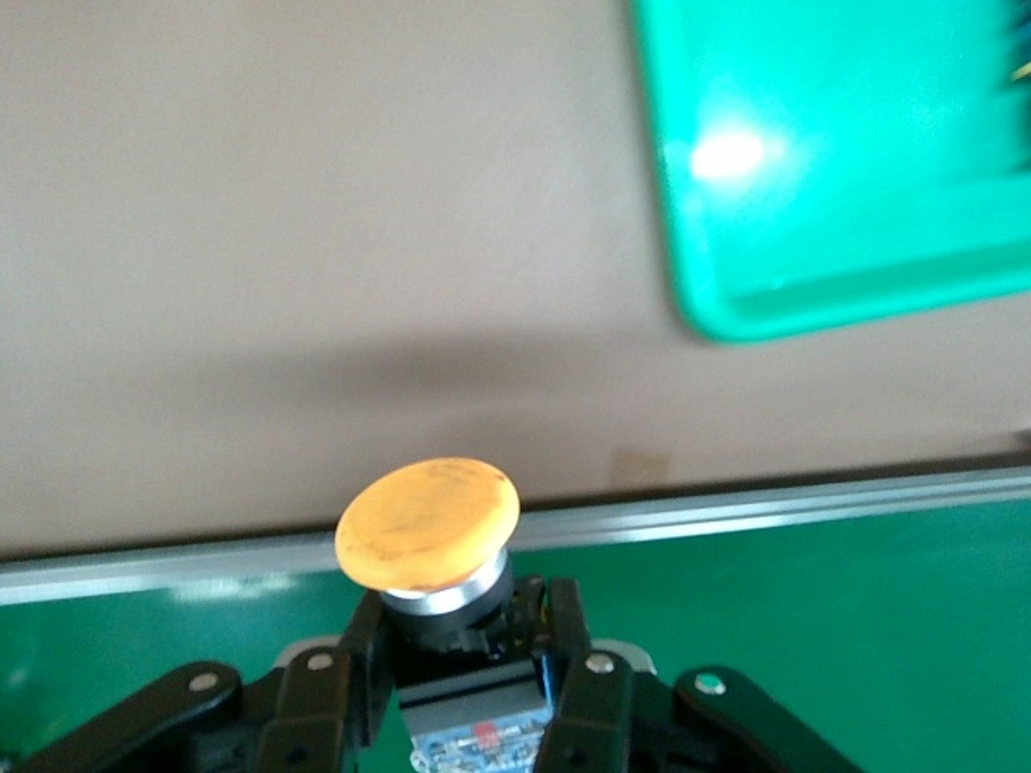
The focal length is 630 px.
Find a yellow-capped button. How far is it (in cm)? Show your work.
Position in the image: (435, 519)
Opposite edges: (335, 549), (518, 503)
Span in pixels = √((518 - 335)² + (549 - 503)²) = 189 px
Physical span ≈ 4.0 cm
Distance from the camera = focal length × physical span / span in pixels = 630 × 4.0 / 189 = 13.3 cm
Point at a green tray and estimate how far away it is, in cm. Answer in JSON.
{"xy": [843, 144], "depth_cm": 27.5}
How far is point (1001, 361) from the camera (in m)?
0.294
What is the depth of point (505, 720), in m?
0.137
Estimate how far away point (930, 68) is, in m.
0.269
